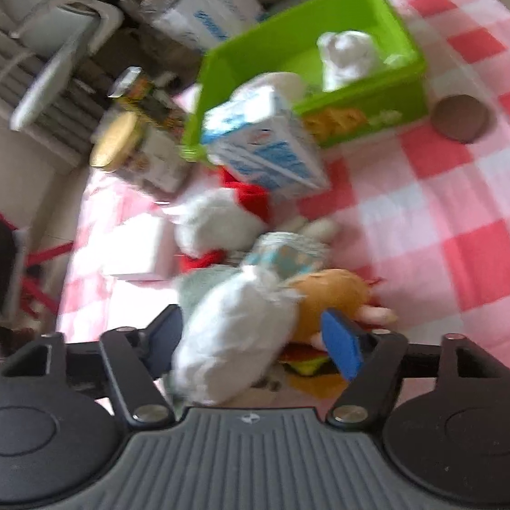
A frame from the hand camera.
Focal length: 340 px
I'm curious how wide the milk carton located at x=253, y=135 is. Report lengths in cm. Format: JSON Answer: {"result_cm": 7.1}
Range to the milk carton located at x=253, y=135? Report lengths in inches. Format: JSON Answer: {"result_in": 9.6}
